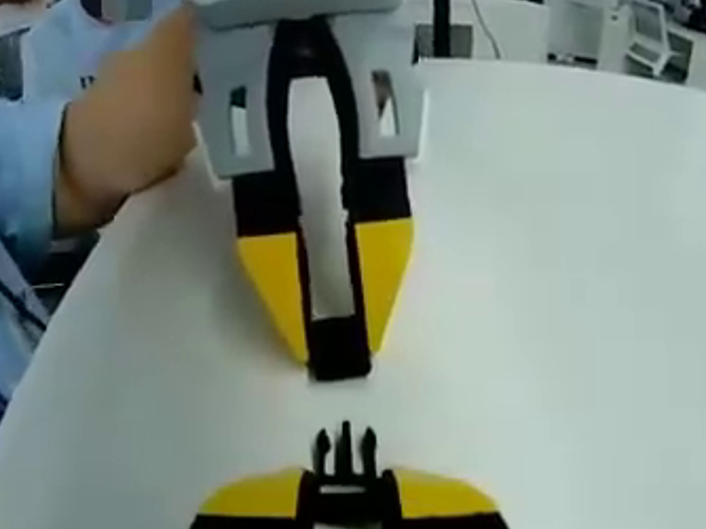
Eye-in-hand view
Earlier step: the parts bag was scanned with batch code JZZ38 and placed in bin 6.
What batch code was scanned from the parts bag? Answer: JZZ38
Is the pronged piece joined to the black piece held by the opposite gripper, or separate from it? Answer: Separate from it
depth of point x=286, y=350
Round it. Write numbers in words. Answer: seventeen centimetres
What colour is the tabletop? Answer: White
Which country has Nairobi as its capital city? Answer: Kenya
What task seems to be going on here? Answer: Joining two buckle halves
